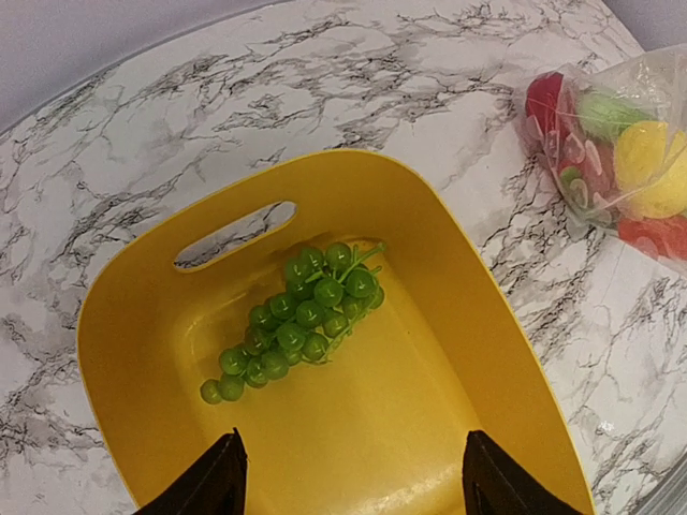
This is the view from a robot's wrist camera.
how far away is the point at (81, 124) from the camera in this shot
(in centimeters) 30.1 cm.
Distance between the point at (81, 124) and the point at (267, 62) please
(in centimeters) 21.8 cm.
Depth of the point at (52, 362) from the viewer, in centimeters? 24.6 cm.
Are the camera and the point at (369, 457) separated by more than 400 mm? No.
